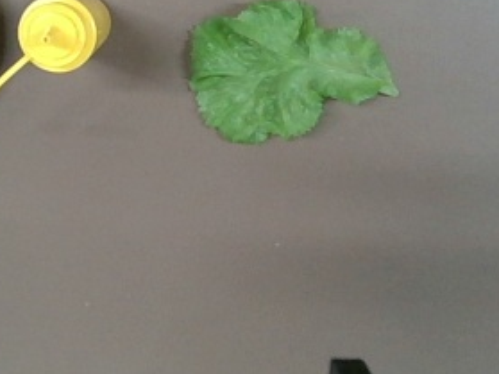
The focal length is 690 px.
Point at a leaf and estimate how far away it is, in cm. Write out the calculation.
Position in the image: (267, 67)
Edge pixels: (197, 99), (364, 36)
Size in the image = √((364 - 197)² + (99 - 36)²) = 178 px
True size ≈ 14.4 cm
Depth = focal length · true size / size in the image = 690 · 14.4 / 178 = 55.8 cm
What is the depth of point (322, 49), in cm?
55.7
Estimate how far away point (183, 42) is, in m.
0.56
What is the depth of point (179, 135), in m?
0.58
